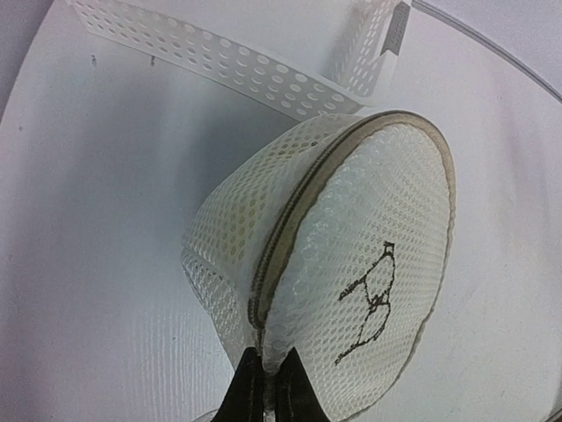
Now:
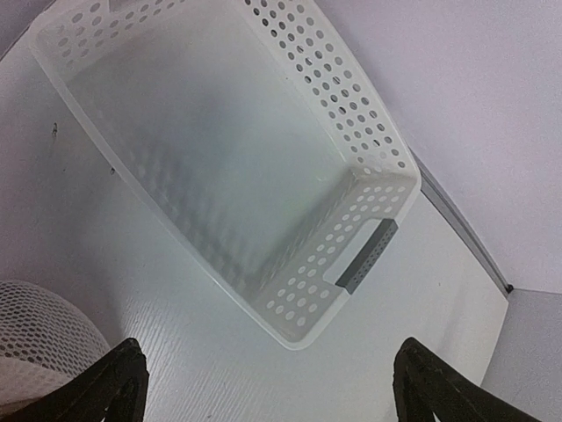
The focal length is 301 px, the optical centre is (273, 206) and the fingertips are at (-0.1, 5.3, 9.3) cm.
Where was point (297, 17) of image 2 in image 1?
out of view
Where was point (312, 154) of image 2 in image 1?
out of view
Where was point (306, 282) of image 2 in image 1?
[362, 67]
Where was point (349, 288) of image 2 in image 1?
[393, 50]
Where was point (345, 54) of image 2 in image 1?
out of view
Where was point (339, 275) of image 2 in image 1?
[381, 49]
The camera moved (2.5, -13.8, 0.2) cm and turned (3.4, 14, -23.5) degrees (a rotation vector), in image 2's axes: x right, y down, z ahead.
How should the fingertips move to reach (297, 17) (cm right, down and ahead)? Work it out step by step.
Same point in image 1: out of view, so can't triangulate
Estimated depth ≈ 23.6 cm
Right of the camera ≈ 2.1 cm
Down from the camera ≈ -17.2 cm
Offset = (right, down, depth) - fingertips = (2.1, -17.2, 23.6) - (-0.1, 5.3, 9.3) = (2.2, -22.5, 14.3) cm
Between the fingers? no
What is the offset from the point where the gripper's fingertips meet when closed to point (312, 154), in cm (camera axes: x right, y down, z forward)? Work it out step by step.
Same point in image 1: out of view, so can't triangulate
Estimated depth ≈ 31.3 cm
Right of the camera = (x - centre x) · depth / focal length = (312 - 273) · 31.3 / 301 = 4.1 cm
Down from the camera = (y - centre y) · depth / focal length = (154 - 206) · 31.3 / 301 = -5.4 cm
Offset = (right, down, depth) - fingertips = (4.1, -5.4, 31.3) - (-0.1, 5.3, 9.3) = (4.2, -10.7, 22.0) cm
Between the fingers? no
